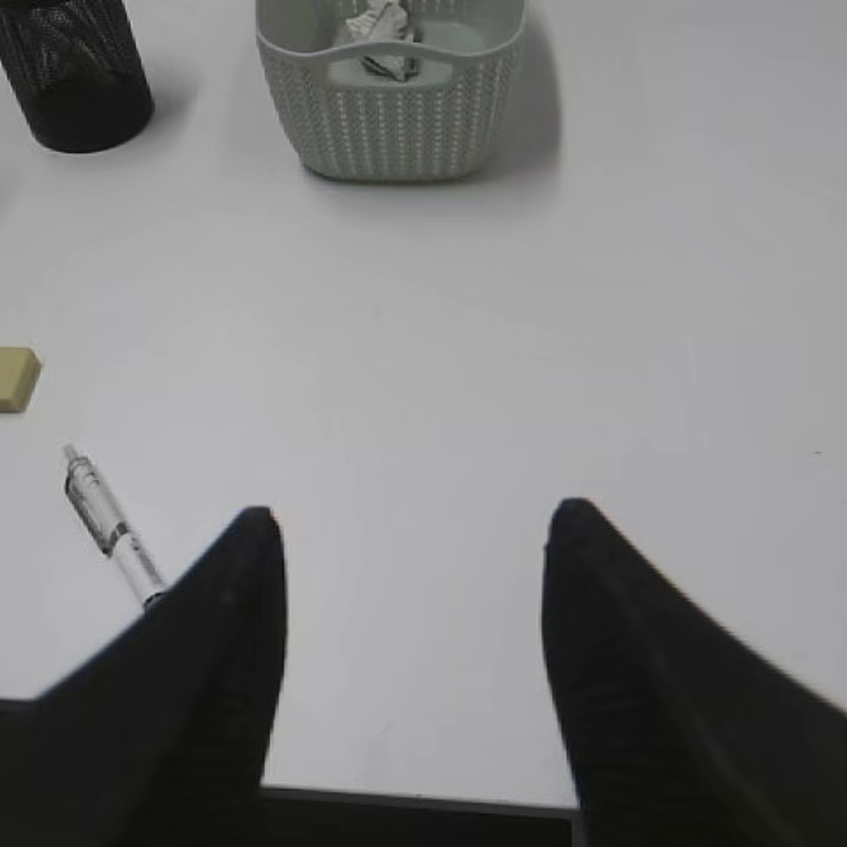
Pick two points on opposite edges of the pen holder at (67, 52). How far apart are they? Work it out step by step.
Actual size ≈ 7.4 cm
Edges: (11, 83), (134, 46)
Apparent size = √((134 − 11)² + (83 − 46)²) = 128 px
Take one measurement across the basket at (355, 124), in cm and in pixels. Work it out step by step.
Actual size ≈ 13.2 cm
Edges: (270, 90), (510, 90)
Apparent size = 510 − 270 = 240 px
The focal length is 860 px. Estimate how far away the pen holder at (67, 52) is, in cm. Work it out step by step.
Distance = focal length × actual size ÷ apparent size = 860 × 7.4 ÷ 128 = 49.7 cm
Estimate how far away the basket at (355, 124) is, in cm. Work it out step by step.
Distance = focal length × actual size ÷ apparent size = 860 × 13.2 ÷ 240 = 47.3 cm
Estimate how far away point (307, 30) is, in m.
0.57
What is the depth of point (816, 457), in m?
0.40
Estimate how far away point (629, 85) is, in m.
0.57
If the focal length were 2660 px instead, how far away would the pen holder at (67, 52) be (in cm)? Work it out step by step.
Distance = focal length × actual size ÷ apparent size = 2660 × 7.4 ÷ 128 = 153.8 cm
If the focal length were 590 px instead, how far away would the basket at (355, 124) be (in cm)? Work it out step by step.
Distance = focal length × actual size ÷ apparent size = 590 × 13.2 ÷ 240 = 32.5 cm
